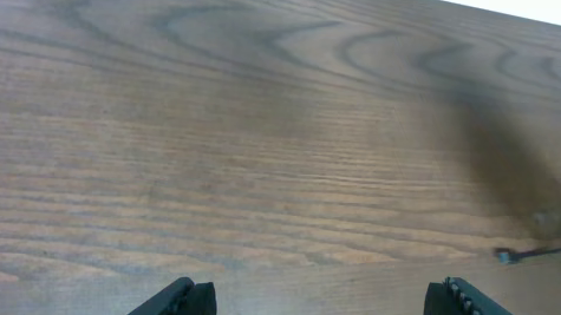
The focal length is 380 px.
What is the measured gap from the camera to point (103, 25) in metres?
0.401

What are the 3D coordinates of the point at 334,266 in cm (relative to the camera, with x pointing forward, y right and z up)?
(38.7, 5.6, -11.1)

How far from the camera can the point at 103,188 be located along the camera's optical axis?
0.360 m

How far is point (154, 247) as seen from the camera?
1.168ft

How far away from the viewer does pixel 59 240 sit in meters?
0.342

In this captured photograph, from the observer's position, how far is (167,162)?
378 mm

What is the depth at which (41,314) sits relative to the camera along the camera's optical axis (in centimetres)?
32.5

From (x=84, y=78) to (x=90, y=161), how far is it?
8.1 centimetres

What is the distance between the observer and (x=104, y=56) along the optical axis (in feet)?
1.290

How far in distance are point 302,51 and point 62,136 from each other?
0.845 feet

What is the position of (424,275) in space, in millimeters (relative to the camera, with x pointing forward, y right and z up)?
(405, 159, -130)

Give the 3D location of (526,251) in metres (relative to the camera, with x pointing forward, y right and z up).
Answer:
(0.443, 0.306, -0.118)

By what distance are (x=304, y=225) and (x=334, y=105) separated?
142 millimetres

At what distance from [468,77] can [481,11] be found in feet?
0.395

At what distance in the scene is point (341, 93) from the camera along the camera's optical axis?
0.443 meters

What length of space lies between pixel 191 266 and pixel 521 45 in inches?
21.43

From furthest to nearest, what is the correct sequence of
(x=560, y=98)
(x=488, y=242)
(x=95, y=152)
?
1. (x=560, y=98)
2. (x=488, y=242)
3. (x=95, y=152)

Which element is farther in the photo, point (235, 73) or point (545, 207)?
point (545, 207)

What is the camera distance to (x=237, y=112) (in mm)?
408

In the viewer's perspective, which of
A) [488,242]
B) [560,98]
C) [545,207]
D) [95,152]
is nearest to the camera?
[95,152]

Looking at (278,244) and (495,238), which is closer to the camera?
(278,244)

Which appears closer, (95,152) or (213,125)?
(95,152)

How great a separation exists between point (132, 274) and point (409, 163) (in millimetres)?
309
